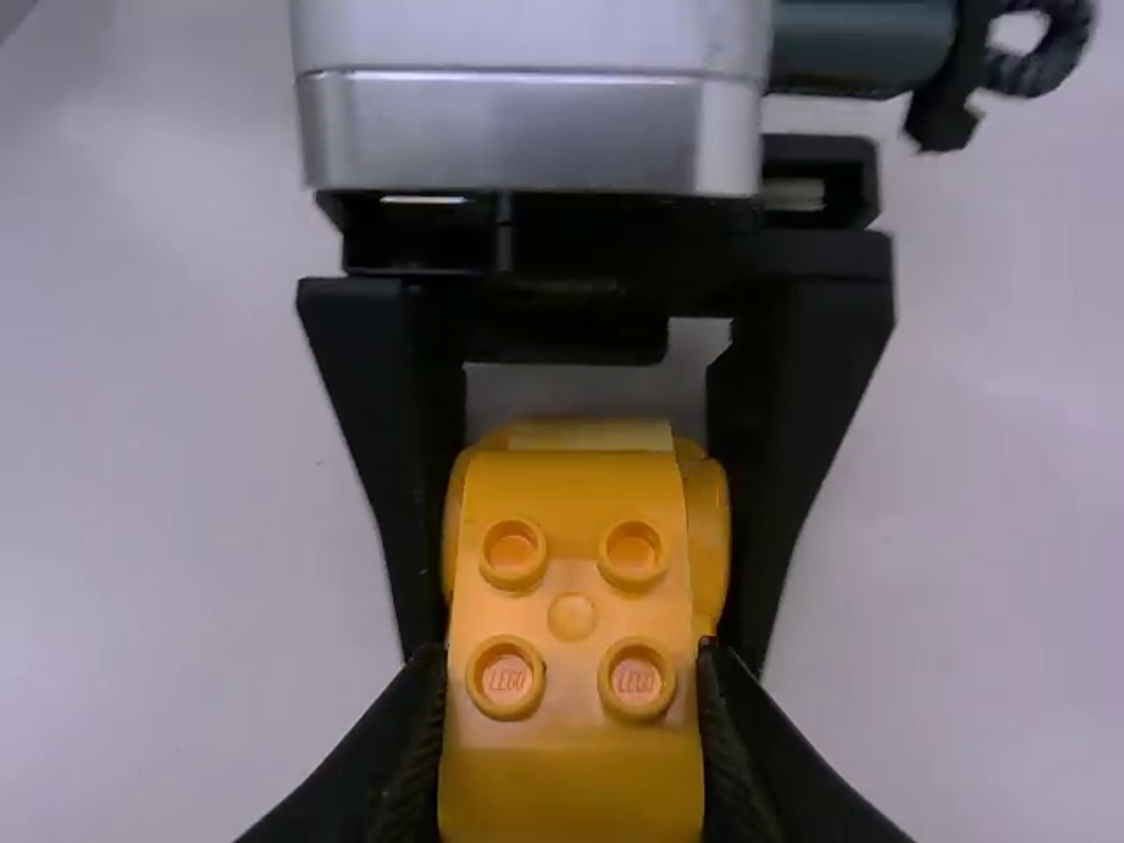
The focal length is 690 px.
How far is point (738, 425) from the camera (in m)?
0.130
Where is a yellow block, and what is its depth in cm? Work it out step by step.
Location: (587, 527)
Opposite edges: (450, 630), (699, 635)
Size in the image = √((699 - 450)² + (635 - 630)²) = 249 px
Real size ≈ 3.2 cm
Depth = focal length · real size / size in the image = 690 · 3.2 / 249 = 8.9 cm
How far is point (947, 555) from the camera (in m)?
0.163
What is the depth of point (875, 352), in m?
0.113
